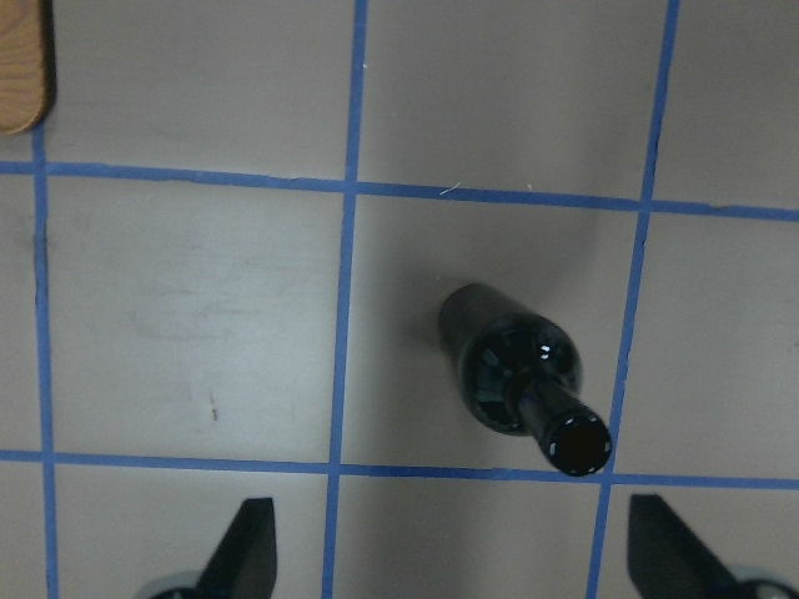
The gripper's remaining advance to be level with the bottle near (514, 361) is 15 centimeters.
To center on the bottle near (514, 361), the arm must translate right.
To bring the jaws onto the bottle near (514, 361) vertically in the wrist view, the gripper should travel 1 centimeter up.
